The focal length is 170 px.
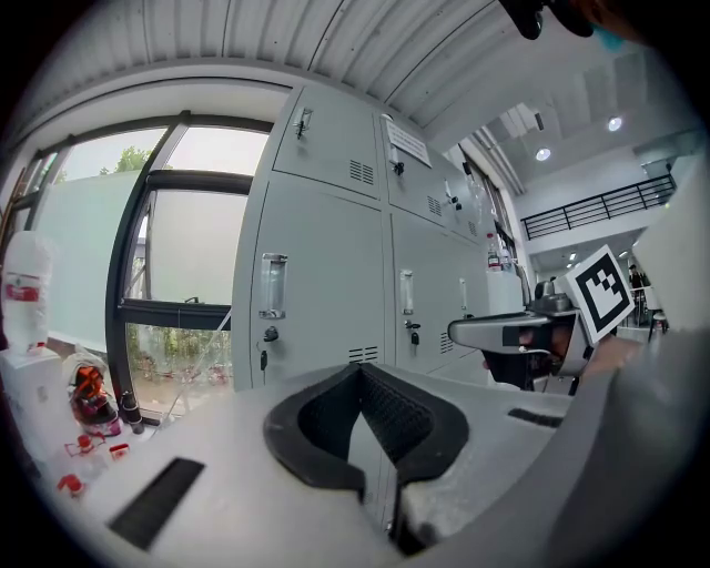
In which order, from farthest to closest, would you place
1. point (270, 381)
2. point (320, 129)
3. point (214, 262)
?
point (214, 262) > point (320, 129) > point (270, 381)

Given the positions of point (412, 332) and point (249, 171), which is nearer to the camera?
point (412, 332)

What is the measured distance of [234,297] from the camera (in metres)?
0.230

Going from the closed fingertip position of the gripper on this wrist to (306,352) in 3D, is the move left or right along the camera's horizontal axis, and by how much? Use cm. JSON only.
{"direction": "left", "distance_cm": 9.3}

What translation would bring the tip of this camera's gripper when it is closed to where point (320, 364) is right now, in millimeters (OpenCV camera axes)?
(-72, 93, 169)

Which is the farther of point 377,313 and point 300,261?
point 377,313

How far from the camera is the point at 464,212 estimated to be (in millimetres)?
642

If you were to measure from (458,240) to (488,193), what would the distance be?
5.053 meters

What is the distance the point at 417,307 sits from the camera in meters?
0.408

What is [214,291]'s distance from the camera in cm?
84.7

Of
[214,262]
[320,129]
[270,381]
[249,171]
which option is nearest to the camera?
[270,381]

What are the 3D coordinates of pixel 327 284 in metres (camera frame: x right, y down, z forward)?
(-0.052, 0.003, 0.306)

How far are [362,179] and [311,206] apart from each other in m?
0.168

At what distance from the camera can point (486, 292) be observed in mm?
649

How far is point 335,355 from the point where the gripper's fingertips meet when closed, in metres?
0.207

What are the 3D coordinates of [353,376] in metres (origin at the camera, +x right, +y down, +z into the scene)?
(-0.002, 0.058, 0.095)

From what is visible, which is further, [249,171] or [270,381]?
[249,171]

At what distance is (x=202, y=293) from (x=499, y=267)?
1.703 metres

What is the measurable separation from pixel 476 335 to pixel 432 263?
349 millimetres

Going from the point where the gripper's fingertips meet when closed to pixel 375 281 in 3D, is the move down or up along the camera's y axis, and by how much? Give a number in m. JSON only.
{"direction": "up", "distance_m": 0.057}

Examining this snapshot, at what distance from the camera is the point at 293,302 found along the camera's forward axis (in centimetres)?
27.3

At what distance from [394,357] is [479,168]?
591.2cm

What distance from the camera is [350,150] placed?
0.378 meters

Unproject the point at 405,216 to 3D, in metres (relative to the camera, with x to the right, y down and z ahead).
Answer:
(0.136, -0.182, 0.434)

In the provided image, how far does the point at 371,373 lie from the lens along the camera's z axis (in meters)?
0.093

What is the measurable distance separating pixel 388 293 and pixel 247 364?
30.4cm

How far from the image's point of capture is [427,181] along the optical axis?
0.529 meters
